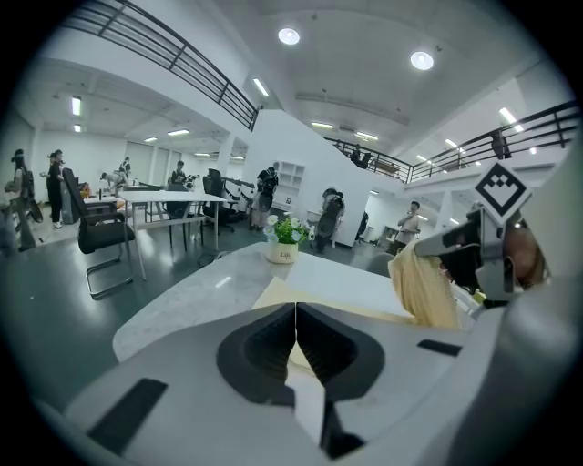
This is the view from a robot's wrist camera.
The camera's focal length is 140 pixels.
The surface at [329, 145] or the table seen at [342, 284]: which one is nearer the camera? table seen at [342, 284]
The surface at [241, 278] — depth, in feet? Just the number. 1.2
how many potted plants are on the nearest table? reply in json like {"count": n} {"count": 1}
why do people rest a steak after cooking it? so it keeps more of its juices
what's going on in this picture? a gripper's wide-angle view shows a white table with a potted plant and a yellowish cloth held up on the right, in a big bright room with people in the background.
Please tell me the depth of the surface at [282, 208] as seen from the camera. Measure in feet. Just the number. 12.0
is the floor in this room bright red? no, it's a dark grey-green
